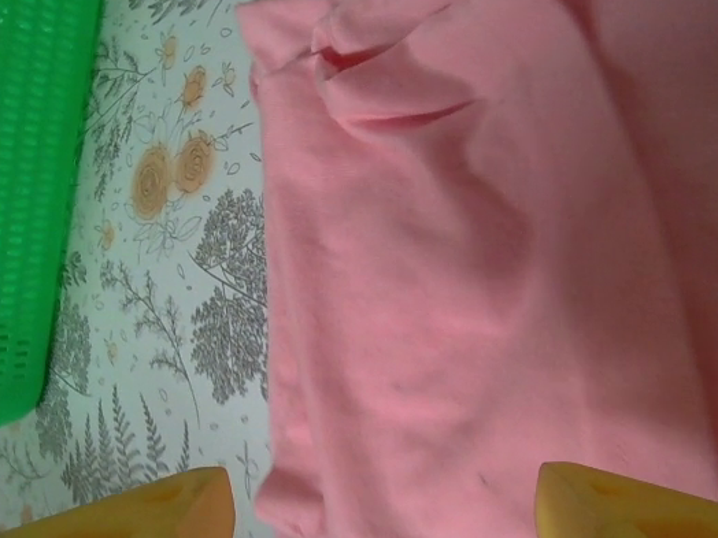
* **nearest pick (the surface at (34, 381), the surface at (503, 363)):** surface at (503, 363)
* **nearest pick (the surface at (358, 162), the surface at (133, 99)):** surface at (358, 162)
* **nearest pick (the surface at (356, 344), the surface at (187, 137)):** surface at (356, 344)
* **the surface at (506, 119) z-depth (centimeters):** 14.8
